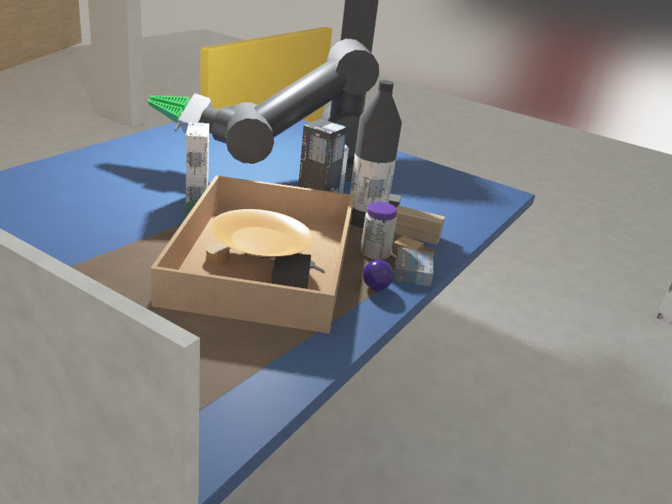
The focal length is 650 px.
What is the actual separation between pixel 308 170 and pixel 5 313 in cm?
76.4

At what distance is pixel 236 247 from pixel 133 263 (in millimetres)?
204

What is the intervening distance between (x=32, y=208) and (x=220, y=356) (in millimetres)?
616

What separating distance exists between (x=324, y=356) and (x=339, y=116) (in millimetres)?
749

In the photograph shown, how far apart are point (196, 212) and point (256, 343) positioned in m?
0.345

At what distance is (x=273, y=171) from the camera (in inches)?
64.45

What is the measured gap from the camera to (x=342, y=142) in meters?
1.401

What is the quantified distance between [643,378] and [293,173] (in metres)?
1.684

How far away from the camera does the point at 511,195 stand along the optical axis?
5.498 ft

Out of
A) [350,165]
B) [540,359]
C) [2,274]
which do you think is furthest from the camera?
[540,359]

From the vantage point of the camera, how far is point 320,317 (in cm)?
105.6

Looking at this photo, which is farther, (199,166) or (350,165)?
(350,165)

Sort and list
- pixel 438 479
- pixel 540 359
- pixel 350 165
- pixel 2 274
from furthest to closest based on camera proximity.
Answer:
pixel 540 359, pixel 438 479, pixel 350 165, pixel 2 274

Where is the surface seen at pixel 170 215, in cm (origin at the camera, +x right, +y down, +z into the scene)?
(-35.1, -7.7, 137.0)

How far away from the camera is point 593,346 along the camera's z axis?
103.75 inches

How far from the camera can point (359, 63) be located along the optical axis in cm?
150.0

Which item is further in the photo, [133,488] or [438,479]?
[438,479]

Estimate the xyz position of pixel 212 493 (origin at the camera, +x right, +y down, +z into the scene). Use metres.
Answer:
(-0.147, 0.287, 0.768)

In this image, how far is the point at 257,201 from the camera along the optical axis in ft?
4.605

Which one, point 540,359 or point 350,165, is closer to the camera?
point 350,165

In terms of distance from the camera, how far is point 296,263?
1170 mm

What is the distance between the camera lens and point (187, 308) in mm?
1074

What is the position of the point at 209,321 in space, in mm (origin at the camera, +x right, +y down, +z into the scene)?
(-207, 114, 1061)
